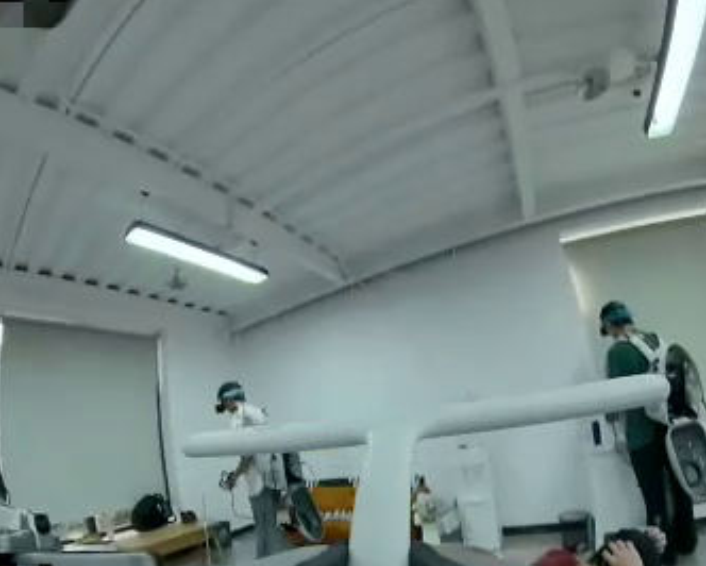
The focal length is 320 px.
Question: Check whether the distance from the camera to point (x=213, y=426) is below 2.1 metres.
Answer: No

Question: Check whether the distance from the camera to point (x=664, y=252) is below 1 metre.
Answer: No

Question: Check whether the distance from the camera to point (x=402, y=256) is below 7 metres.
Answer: Yes

